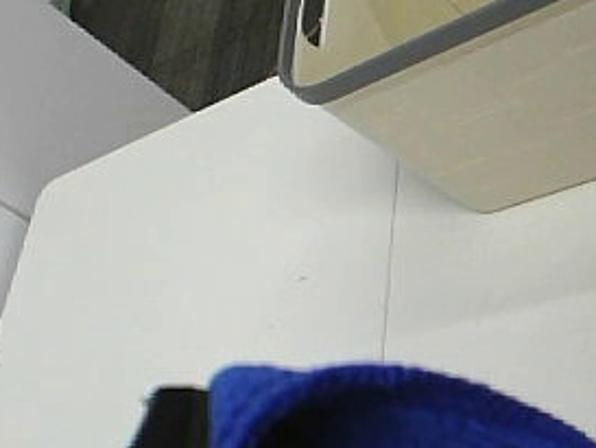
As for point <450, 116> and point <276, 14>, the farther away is point <276, 14>.
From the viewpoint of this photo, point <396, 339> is 868 millimeters away.
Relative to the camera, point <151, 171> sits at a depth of 1249 millimeters.
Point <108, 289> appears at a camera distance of 1190 millimeters.
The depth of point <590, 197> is 810 millimeters.
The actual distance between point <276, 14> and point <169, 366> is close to 1761 millimeters.
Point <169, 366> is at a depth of 1048 millimeters.
